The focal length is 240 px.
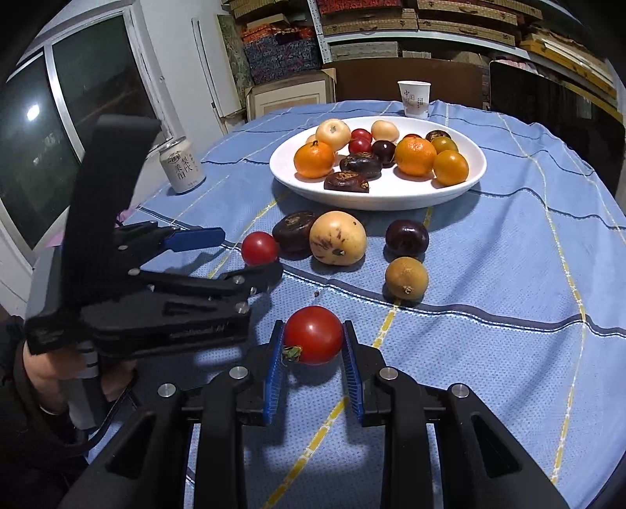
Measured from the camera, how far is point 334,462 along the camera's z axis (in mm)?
93

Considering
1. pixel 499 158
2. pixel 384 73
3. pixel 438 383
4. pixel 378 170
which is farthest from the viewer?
pixel 384 73

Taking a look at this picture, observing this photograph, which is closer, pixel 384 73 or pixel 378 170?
pixel 378 170

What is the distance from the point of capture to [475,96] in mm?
789

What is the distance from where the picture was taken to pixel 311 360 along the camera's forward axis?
0.107 meters

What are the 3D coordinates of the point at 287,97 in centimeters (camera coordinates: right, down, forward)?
(-16.9, -105.5, 122.3)

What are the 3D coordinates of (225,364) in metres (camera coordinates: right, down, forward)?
(-0.060, 0.065, 0.145)

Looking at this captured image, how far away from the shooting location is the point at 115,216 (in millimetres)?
72

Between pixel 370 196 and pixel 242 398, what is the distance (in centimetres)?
15.6

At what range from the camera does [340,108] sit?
1.807 feet

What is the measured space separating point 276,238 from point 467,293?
152 millimetres

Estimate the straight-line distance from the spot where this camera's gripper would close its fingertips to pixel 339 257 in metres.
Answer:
0.061

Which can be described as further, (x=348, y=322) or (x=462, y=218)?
(x=462, y=218)

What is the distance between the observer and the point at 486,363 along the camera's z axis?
0.353 feet

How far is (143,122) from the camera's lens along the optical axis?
0.211ft

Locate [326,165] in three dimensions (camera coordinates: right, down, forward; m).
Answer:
(0.013, -0.111, 0.247)

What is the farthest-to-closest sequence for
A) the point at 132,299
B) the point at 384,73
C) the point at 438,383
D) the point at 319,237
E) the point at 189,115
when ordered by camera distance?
the point at 189,115, the point at 384,73, the point at 319,237, the point at 438,383, the point at 132,299

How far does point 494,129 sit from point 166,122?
1576 mm

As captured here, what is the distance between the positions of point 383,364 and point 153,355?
0.098m

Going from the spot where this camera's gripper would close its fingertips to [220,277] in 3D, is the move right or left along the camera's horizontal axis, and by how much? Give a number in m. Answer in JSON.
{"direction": "left", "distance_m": 0.056}

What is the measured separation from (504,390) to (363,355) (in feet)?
0.319

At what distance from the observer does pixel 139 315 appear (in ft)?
0.262

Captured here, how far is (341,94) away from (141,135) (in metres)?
1.441

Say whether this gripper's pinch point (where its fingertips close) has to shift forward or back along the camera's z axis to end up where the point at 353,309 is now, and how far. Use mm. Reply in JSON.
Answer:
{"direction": "forward", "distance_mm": 28}

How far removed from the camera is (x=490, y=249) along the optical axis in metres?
0.157

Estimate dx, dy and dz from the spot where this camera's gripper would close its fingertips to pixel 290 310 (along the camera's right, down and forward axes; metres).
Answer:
(-0.018, -0.006, 0.037)

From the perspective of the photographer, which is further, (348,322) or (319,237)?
(319,237)
